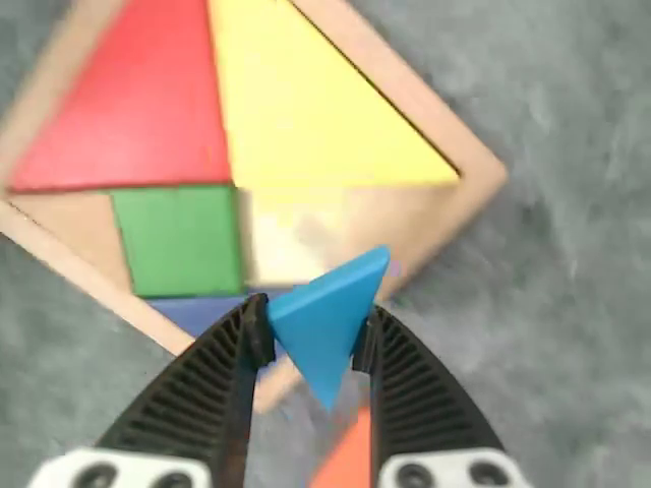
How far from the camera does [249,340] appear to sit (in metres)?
0.112

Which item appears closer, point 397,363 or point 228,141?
point 397,363

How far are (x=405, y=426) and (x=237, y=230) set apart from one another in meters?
0.088

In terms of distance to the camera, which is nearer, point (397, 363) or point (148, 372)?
point (397, 363)

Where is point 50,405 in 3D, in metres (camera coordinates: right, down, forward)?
(-0.110, 0.068, 0.189)

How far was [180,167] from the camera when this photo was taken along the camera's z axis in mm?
143

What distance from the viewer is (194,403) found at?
0.090 metres

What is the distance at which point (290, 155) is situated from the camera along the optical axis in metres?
0.144

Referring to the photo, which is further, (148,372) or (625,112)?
(148,372)

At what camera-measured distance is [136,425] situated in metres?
0.083

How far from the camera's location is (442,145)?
14.4cm

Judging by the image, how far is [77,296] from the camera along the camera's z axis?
0.562 feet

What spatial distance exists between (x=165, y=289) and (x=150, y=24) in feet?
0.270

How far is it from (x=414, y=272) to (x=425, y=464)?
9.7 centimetres

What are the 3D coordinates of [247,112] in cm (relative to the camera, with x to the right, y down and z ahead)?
(-2.2, -3.8, 13.8)

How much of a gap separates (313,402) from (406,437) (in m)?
0.110

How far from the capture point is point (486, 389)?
184 mm

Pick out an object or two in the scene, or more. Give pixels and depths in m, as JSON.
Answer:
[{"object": "blue triangle", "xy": [328, 310], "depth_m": 0.118}]
